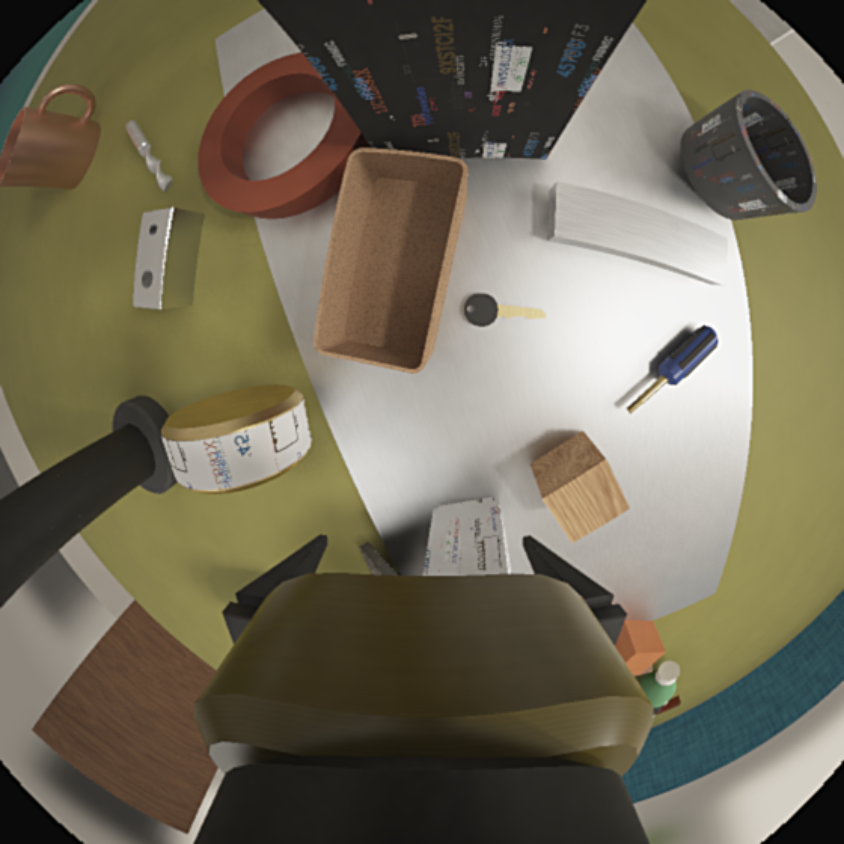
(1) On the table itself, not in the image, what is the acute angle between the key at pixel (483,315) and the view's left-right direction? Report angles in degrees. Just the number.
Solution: 11
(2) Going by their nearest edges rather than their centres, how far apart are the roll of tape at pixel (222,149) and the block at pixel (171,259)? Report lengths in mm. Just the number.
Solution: 22
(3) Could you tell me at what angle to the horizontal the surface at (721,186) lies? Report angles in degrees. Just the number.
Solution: 89
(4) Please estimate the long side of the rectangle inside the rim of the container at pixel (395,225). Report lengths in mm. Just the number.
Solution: 97
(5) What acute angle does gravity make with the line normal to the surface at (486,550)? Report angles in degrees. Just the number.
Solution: 90
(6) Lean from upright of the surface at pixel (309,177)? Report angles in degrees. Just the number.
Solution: 89
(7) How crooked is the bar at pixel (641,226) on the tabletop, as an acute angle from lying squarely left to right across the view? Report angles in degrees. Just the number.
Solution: 3
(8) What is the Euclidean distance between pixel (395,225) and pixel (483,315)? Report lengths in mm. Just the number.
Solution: 69
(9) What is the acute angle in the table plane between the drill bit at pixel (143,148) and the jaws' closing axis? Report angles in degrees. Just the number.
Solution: 52
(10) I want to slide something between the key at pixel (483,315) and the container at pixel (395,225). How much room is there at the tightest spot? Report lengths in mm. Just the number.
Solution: 11
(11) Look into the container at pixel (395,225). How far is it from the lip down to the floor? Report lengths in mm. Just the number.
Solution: 39
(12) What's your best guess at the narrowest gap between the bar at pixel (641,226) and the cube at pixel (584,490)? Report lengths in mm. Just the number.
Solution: 106
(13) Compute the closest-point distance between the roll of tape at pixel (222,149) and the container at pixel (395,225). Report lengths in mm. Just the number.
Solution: 11
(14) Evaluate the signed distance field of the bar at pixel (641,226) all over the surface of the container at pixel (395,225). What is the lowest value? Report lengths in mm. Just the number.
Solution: 45
